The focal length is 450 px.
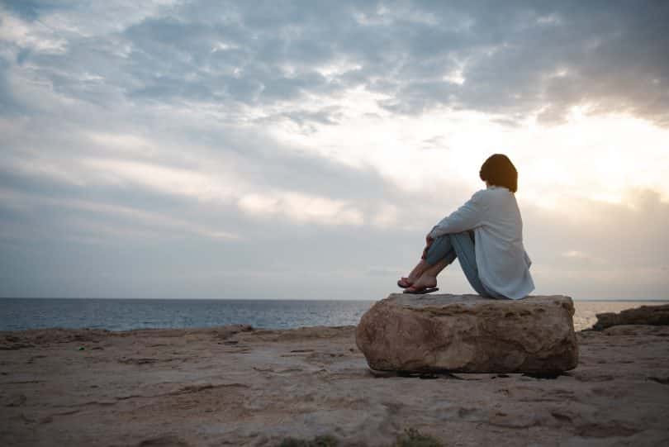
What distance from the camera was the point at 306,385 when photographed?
13.0ft

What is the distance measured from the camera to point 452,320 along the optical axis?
4.46 m

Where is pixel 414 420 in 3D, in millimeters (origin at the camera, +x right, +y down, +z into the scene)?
(545, 1351, 3053)

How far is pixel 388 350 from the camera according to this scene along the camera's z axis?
461 cm

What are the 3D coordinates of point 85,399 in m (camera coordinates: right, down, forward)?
(-2.04, 1.44, 3.65)

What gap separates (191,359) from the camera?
5988mm

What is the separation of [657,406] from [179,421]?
11.1ft

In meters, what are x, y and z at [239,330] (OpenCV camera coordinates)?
(-2.25, 2.54, 10.54)

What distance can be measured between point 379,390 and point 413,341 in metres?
0.88

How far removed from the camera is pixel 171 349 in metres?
7.46

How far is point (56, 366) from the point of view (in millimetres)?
5340

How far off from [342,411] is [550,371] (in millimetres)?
2458

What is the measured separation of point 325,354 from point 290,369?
5.89ft

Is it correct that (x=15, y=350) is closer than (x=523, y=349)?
No

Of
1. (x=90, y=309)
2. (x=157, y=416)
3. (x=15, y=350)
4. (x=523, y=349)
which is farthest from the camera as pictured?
(x=90, y=309)

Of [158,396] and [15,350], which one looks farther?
[15,350]

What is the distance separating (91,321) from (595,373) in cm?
4630

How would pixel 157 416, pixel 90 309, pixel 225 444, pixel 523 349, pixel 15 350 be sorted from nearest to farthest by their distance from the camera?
pixel 225 444 → pixel 157 416 → pixel 523 349 → pixel 15 350 → pixel 90 309

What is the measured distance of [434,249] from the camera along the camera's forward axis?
5.22 m

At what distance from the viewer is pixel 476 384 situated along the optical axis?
13.0ft

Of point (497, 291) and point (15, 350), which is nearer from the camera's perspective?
point (497, 291)

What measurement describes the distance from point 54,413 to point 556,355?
441cm

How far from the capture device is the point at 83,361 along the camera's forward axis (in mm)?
5809
